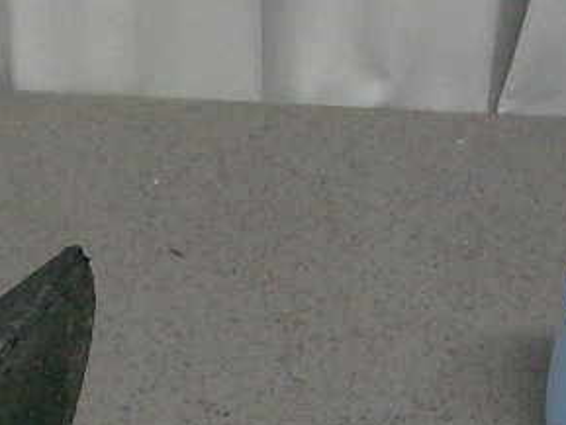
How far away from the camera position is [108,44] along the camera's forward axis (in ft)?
2.07

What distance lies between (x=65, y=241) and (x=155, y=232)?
0.189 ft

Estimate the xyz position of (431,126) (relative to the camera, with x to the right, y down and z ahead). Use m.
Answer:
(0.122, -0.071, 0.631)

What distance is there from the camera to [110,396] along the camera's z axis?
43.1cm

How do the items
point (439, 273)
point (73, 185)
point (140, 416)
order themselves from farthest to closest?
1. point (73, 185)
2. point (439, 273)
3. point (140, 416)

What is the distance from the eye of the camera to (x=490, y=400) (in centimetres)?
42.8

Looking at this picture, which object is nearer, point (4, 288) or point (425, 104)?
point (4, 288)

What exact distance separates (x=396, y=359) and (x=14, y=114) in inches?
14.60

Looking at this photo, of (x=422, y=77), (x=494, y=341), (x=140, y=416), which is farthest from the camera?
(x=422, y=77)

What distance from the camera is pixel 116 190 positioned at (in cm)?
56.2

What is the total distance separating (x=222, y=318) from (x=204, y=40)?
247 millimetres

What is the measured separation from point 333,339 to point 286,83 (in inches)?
10.23

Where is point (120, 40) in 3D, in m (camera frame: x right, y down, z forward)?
(-0.130, -0.139, 0.628)

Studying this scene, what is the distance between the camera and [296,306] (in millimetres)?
479

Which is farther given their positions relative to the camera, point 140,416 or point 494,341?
point 494,341

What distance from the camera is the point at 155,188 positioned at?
1.850ft

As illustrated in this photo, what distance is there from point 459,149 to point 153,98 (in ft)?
0.83

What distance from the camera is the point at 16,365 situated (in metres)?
0.08

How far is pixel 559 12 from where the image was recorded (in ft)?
1.89

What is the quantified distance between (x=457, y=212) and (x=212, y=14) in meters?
0.24

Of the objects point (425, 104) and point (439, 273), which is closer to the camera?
point (439, 273)

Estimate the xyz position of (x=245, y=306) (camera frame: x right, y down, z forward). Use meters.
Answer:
(-0.021, 0.055, 0.479)

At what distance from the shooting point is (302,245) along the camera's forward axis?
0.52 metres
